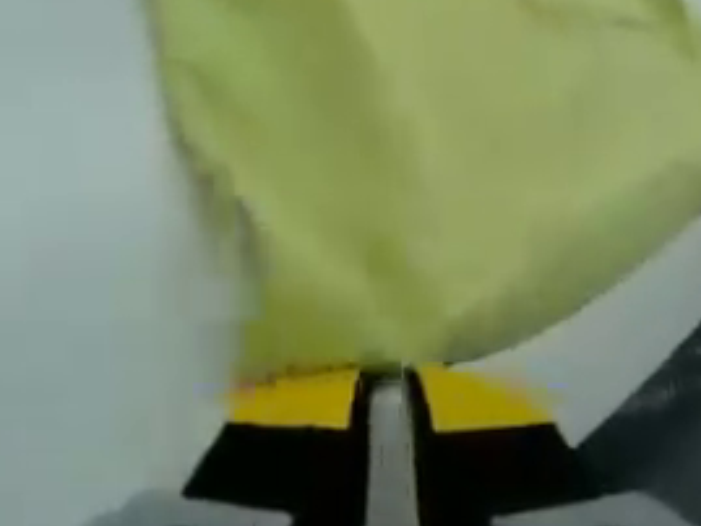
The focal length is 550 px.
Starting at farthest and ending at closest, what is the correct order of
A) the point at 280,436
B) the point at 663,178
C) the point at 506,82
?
the point at 663,178 → the point at 506,82 → the point at 280,436

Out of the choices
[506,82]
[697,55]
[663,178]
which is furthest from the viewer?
[697,55]

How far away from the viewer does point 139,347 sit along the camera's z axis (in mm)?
119

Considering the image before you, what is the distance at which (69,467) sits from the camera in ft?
0.345

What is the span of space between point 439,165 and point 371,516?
0.343ft

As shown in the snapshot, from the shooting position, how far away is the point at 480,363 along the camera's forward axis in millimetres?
153

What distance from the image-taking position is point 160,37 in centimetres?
14.0

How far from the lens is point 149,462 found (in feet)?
0.372

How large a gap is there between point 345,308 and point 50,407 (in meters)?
0.073

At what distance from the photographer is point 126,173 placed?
0.419 ft

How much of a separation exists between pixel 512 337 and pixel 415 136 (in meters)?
0.068

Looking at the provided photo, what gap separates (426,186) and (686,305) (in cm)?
14.2

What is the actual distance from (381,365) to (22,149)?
0.338 ft

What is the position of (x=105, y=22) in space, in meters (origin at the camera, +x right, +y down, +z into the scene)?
(-0.071, -0.064, 0.133)

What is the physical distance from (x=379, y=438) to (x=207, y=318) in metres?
0.052

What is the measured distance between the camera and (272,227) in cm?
13.6

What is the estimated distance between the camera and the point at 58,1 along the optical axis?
0.420 ft

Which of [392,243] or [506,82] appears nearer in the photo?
[392,243]

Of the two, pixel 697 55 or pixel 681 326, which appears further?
pixel 697 55

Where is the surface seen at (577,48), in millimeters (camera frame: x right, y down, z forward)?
(105, -96, 223)

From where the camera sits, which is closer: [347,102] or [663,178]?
[347,102]

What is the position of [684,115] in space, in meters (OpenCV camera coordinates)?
(0.177, -0.070, 0.245)

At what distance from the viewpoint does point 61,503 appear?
0.102m
